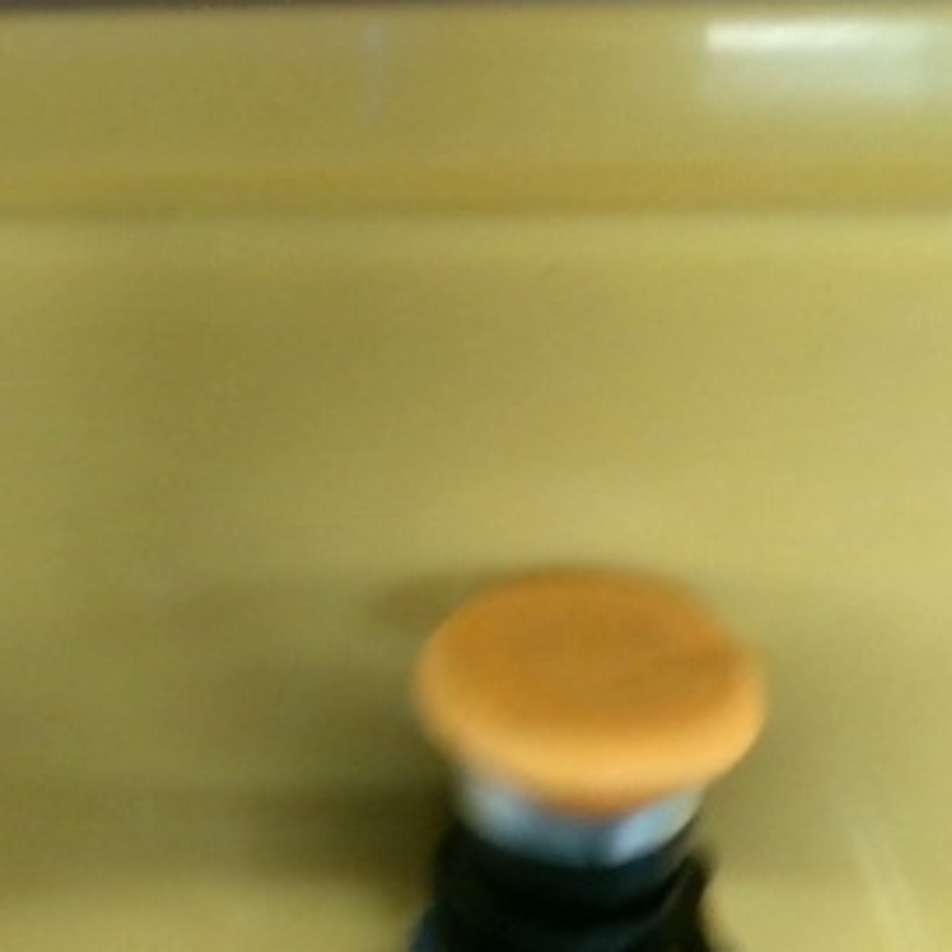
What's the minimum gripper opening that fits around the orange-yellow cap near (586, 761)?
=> roughly 40 mm
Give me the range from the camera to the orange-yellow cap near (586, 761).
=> roughly 147 mm
